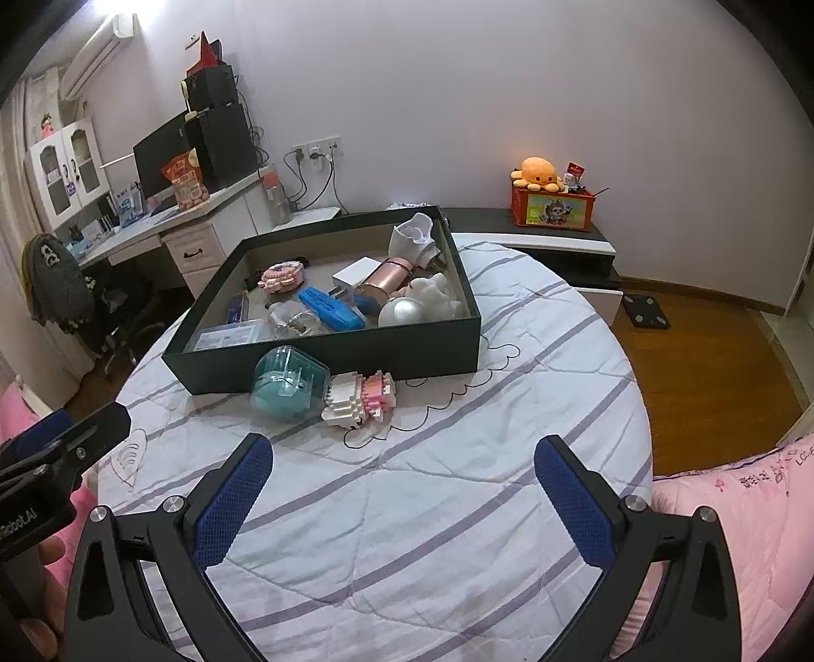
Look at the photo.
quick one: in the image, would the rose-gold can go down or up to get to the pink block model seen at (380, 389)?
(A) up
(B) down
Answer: B
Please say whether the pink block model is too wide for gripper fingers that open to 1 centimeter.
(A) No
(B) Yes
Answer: B
